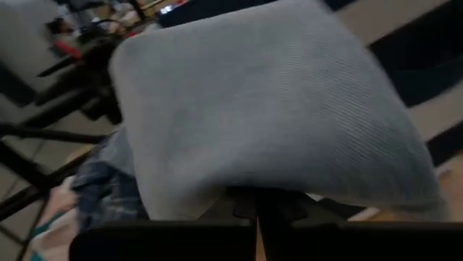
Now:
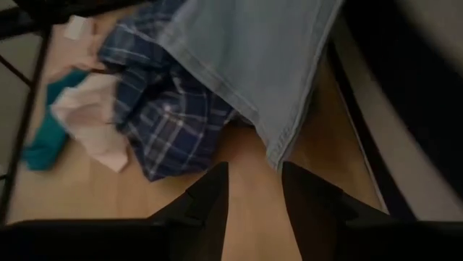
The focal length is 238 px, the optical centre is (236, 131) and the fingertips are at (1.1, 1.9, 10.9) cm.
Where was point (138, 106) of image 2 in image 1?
[92, 209]
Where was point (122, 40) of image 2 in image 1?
[85, 169]
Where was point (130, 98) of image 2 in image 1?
[87, 206]
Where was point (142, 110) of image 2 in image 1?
[95, 211]
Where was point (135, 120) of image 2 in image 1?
[91, 222]
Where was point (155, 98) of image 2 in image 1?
[101, 197]
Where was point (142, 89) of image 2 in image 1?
[96, 198]
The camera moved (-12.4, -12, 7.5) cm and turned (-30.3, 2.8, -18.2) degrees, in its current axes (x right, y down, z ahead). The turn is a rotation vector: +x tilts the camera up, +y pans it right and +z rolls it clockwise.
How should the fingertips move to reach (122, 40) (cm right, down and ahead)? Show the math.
In image 1: (85, 169)
Lens distortion: small
With the camera's turn undone = (85, 169) rotated by (30.3, -2.8, 18.2) degrees = (65, -22)
Disparity in y = -22 - 40 = -62 px
Pixels from centre = -22 - 131 = -153 px
Depth = (focal length * move down - pixels from centre * move ahead) / disparity = (238 * (-12) - (-153) * 7.5) / (-62) = (-2856 - (-1147.5)) / (-62) = -1708.5 / (-62) = 27.6 cm
Right of the camera ≈ -13.4 cm
Down from the camera ≈ -10.7 cm
From the fingertips = (right, down, depth) - fingertips = (-13.4, -10.7, 27.6) - (1.1, 1.9, 10.9) = (-14.5, -12.6, 16.7) cm
Is that point where the fingertips would close? no
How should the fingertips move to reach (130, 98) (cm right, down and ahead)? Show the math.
In image 1: (87, 206)
Lens distortion: small
With the camera's turn undone = (87, 206) rotated by (30.3, -2.8, 18.2) degrees = (69, 23)
Disparity in y = 23 - 98 = -75 px
Pixels from centre = 23 - 131 = -108 px
Depth = (focal length * move down - pixels from centre * move ahead) / disparity = (238 * (-12) - (-108) * 7.5) / (-75) = (-2856 - (-810)) / (-75) = -2046 / (-75) = 27.3 cm
Right of the camera = (x - centre x) * depth / focal length = (130 - 236) * 27.3 / 238 = -12.2 cm
Down from the camera = (y - centre y) * depth / focal length = (98 - 131) * 27.3 / 238 = -3.8 cm
From the fingertips = (right, down, depth) - fingertips = (-12.2, -3.8, 27.3) - (1.1, 1.9, 10.9) = (-13.3, -5.7, 16.4) cm
Is that point where the fingertips would close? no
